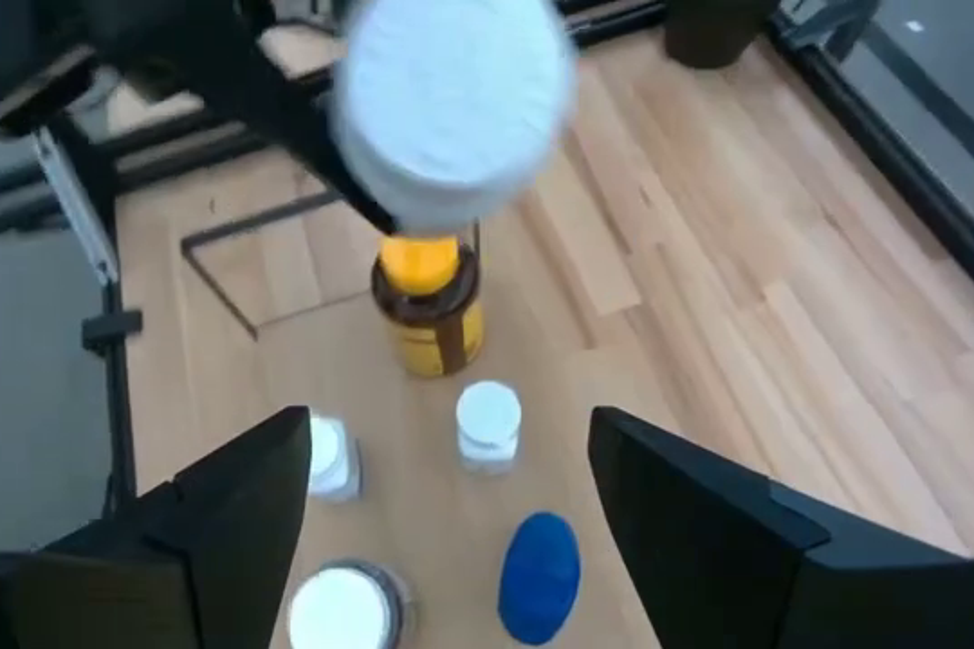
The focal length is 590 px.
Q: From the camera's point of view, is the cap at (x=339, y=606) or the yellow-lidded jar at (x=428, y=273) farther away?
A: the yellow-lidded jar
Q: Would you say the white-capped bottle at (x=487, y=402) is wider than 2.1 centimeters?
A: yep
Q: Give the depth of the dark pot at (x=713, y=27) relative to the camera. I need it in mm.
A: 566 millimeters
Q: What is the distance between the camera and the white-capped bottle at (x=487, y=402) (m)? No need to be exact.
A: 0.37 meters
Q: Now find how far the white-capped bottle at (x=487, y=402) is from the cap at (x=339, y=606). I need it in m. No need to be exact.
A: 0.14 meters
